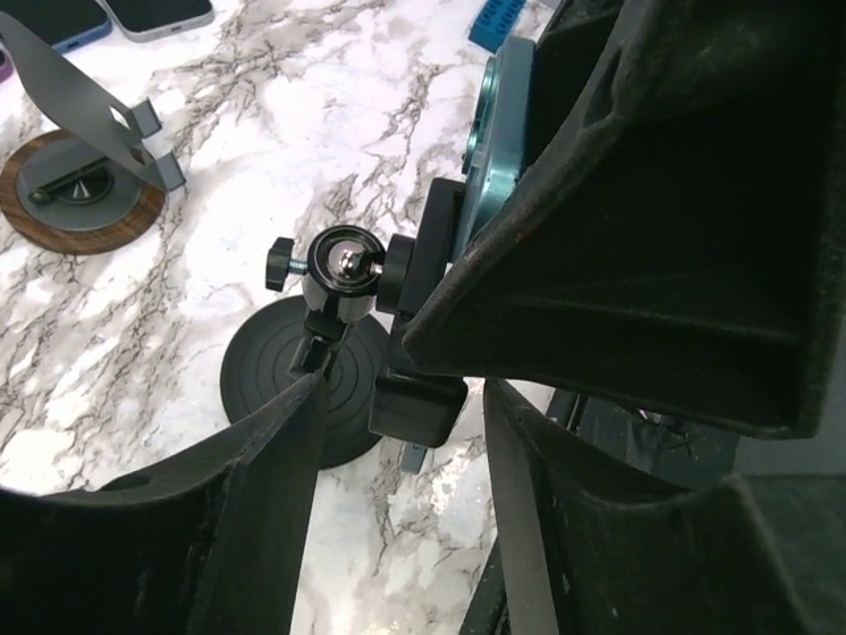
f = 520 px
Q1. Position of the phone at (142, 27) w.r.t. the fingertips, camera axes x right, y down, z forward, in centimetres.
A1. (-20.6, -24.0, 23.2)

